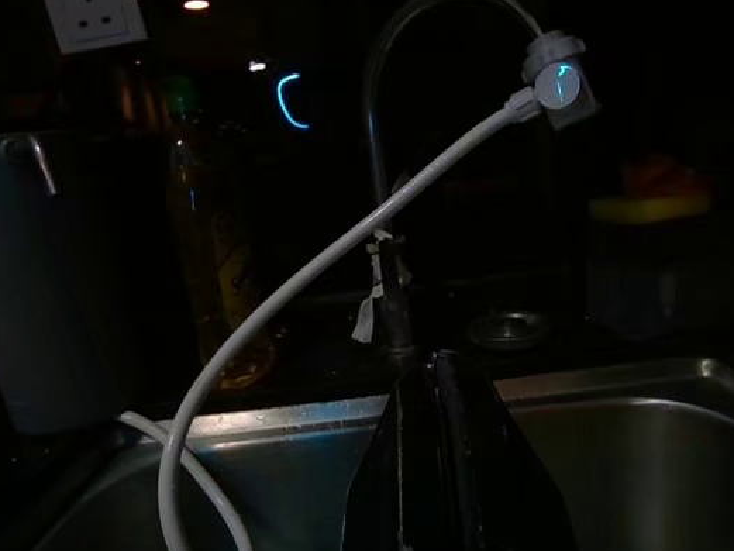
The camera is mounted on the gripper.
What's the extra depth of the faucet at <369, 119> beyond the spot at pixel <386, 451>? Report lengths in cm. Number only.

39.5

What's the extra depth of the spot at pixel <196, 200> beyond the spot at pixel <472, 446>? Report lengths in cm. Number only.

40.2

What's the extra depth of the spot at pixel <620, 333> beyond the spot at pixel <512, 100>? Report lengths in cm. Number only.

12.5

